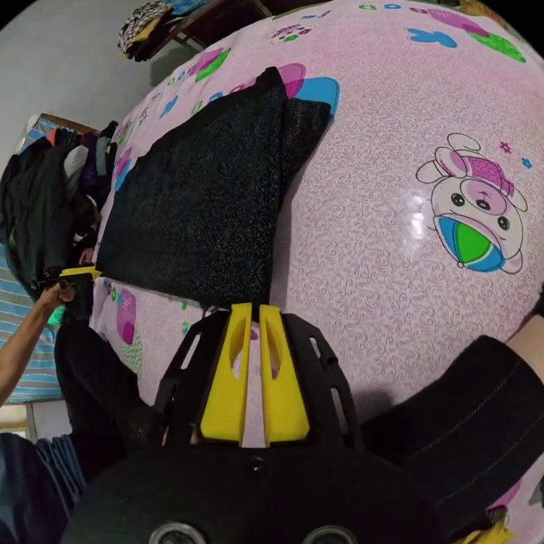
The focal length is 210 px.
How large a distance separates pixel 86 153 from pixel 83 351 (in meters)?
0.916

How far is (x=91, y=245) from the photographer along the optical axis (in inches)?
30.28

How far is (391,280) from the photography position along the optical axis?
20.1 centimetres

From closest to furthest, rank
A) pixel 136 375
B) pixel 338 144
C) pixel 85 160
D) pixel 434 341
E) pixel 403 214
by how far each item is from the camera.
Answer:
pixel 434 341
pixel 403 214
pixel 338 144
pixel 136 375
pixel 85 160

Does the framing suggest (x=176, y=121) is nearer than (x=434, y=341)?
No

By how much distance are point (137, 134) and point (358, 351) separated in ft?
3.680

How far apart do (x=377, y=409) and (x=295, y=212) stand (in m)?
0.250

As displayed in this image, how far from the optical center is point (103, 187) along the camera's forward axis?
782mm

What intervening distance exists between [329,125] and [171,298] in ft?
1.303

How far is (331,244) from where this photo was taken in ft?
0.788

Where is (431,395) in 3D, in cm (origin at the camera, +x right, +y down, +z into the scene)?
(15.1, 10.6, 14.4)

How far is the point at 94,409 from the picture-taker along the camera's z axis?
368 mm

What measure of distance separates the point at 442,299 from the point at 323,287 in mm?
128

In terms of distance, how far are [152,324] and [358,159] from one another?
19.03 inches

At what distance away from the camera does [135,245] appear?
0.420 metres

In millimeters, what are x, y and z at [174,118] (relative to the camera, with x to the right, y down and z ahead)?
(-284, -491, 531)

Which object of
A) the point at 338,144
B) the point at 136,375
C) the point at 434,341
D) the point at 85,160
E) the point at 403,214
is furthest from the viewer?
the point at 85,160

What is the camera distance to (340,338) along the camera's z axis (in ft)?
0.714

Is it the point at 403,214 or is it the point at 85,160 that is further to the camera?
the point at 85,160

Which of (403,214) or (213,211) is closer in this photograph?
(403,214)

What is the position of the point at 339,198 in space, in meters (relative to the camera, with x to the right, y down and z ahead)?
(0.081, -0.088, 0.242)

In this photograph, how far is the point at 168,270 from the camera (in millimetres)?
339

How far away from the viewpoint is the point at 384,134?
221 millimetres
